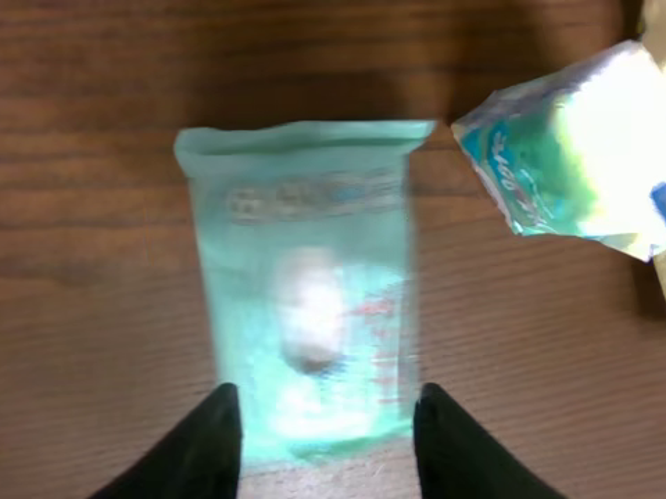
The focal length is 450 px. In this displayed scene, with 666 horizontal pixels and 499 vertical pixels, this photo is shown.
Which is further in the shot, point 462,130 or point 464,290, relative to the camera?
point 464,290

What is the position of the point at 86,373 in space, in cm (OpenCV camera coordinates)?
(-9.6, 4.8, 17.2)

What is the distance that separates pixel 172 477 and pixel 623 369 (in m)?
0.21

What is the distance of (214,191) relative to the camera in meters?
0.17

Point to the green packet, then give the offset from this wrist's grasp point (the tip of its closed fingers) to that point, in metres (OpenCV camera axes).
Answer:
(303, 305), offset (-0.008, -0.012, 0.077)

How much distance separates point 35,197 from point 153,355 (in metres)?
0.07

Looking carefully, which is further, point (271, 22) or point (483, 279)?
point (483, 279)

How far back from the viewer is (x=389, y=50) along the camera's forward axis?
171 millimetres

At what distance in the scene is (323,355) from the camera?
0.18 meters

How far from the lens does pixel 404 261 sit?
0.18m

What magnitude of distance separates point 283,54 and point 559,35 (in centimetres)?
10.9

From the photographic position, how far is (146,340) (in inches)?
6.83

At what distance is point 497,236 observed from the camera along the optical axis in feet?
0.61

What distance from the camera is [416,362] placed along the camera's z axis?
18.8 cm

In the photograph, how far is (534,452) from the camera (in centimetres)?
20.3

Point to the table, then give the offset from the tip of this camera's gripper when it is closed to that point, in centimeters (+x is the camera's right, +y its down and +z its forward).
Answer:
[42, 208], offset (-10.4, -4.9, 6.7)

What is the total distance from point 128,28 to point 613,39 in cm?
18.7

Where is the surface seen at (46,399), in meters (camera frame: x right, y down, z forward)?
(-0.112, 0.059, 0.172)
